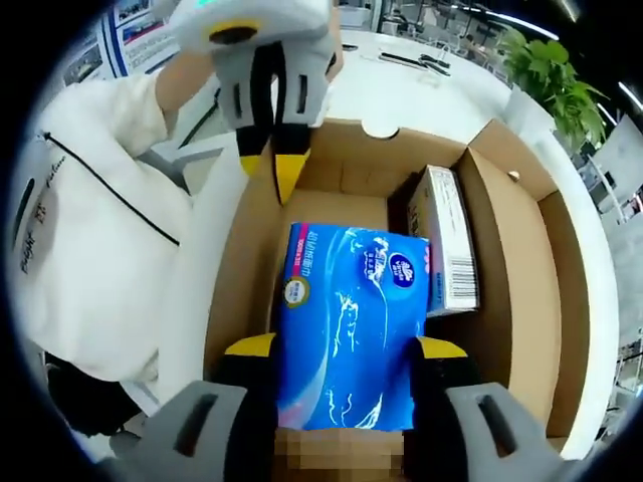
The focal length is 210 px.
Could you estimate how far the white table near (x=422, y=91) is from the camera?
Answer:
36.6 centimeters
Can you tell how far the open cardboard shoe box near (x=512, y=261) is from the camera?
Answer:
10.1 centimeters
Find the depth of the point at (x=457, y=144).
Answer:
13.9 centimeters
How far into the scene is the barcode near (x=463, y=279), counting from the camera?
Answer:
11.7 centimeters
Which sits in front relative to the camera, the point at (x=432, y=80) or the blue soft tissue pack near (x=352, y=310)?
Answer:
the blue soft tissue pack near (x=352, y=310)
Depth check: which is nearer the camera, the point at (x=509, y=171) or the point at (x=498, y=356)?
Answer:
the point at (x=498, y=356)
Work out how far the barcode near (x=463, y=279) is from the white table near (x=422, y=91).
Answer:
46.6 centimeters
